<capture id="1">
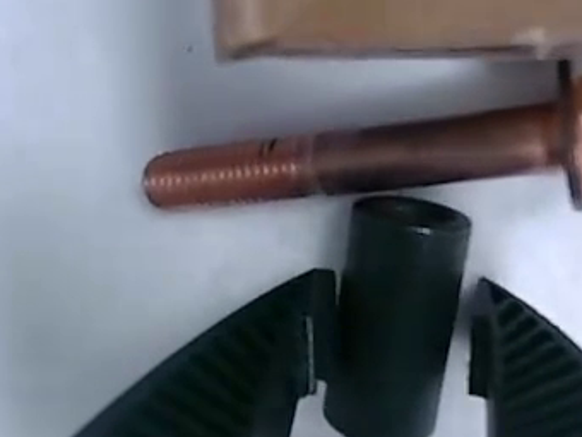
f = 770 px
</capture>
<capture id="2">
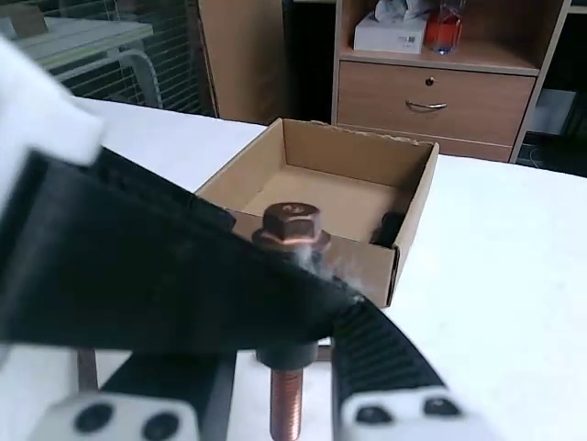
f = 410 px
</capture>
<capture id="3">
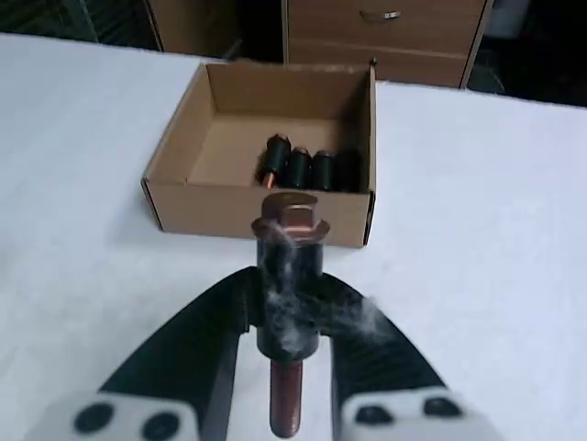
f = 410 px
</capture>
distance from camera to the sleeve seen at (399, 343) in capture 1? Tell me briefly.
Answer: 114 mm, roughly.
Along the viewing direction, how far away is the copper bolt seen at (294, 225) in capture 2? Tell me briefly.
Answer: Estimated at 108 mm.
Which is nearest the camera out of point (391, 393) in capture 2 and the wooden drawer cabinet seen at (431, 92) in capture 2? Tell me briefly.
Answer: Looks like point (391, 393) in capture 2.
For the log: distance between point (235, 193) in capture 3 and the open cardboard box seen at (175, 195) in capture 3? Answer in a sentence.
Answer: My estimate is 44 mm.
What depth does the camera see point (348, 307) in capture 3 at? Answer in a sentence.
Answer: The camera is 113 mm from point (348, 307) in capture 3.
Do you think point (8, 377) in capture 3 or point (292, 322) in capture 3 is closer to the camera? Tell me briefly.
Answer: Point (292, 322) in capture 3, it seems.
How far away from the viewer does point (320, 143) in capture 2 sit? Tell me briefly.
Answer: Roughly 394 mm.
